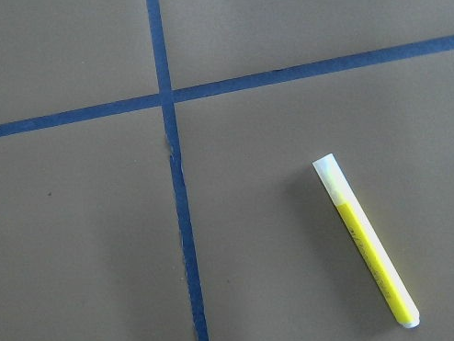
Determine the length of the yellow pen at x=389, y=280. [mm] 133 millimeters.
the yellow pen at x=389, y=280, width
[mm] 15 millimeters.
